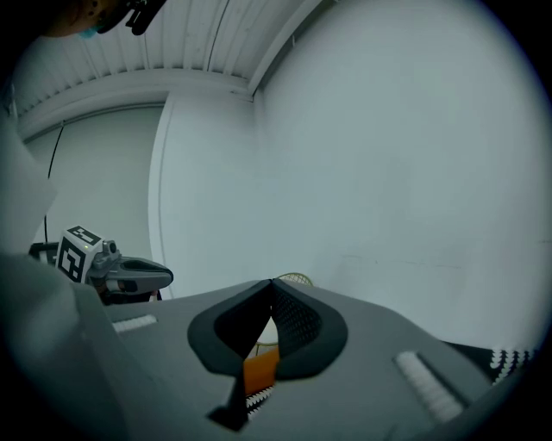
shallower of the point at (225, 106) and the point at (182, 211) - The point at (182, 211).
range to the point at (271, 114) - 1.21 meters.
distance from the point at (225, 106) to the point at (221, 115) - 0.18 meters.
